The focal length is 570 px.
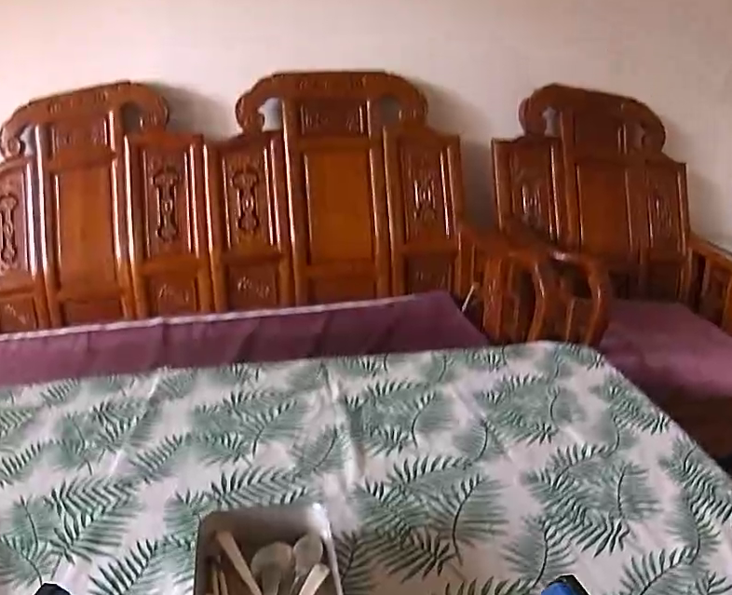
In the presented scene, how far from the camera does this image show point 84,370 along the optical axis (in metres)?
1.188

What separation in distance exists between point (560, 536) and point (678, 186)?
1.567 meters

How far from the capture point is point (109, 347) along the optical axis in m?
1.302

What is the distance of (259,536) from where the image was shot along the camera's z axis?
514mm

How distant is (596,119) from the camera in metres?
1.643

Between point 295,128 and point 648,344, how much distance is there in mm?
1069

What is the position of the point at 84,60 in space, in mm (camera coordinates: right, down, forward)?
(-775, -731, 1427)

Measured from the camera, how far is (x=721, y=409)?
1.160m

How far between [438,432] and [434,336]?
24.27 inches

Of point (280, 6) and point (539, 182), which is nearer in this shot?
point (280, 6)

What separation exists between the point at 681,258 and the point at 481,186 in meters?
0.713

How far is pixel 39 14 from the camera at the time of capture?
1.356 m

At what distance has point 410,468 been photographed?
0.664 meters

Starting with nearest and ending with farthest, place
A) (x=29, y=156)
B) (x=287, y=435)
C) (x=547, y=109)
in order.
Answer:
(x=287, y=435), (x=29, y=156), (x=547, y=109)

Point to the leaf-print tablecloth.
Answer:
(496,463)

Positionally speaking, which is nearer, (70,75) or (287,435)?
(287,435)

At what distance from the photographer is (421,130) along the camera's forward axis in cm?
158.1

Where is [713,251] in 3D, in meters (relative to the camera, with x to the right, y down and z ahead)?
(1.093, -0.201, 1.577)
